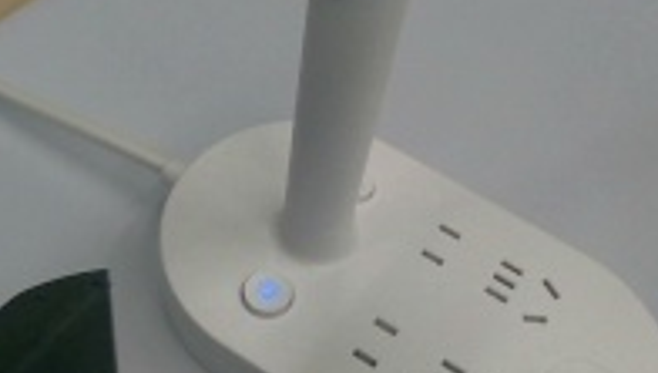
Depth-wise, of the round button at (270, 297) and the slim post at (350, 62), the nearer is the slim post.
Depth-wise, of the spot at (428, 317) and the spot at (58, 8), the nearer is the spot at (428, 317).
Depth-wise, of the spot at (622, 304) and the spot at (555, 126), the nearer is the spot at (622, 304).
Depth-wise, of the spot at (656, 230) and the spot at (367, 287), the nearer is the spot at (367, 287).
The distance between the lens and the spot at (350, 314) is 22.5 centimetres.
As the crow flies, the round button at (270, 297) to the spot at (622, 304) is 11.7 centimetres.
